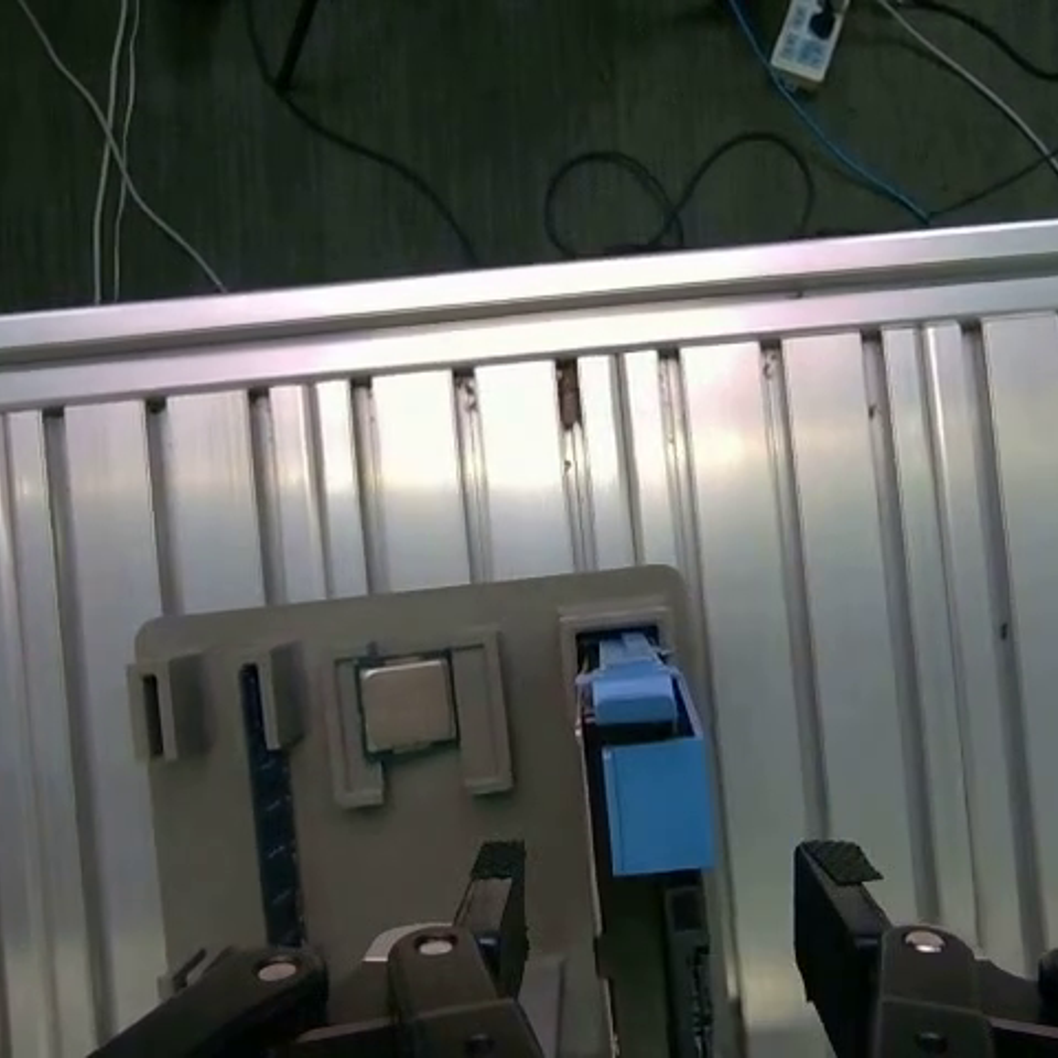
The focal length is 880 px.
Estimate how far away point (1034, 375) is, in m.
0.343
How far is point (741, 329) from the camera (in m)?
0.341
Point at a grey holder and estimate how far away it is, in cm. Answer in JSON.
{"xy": [527, 620], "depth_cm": 32.8}
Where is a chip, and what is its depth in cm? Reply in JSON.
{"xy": [411, 706], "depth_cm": 31.8}
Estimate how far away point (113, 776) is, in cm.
33.3
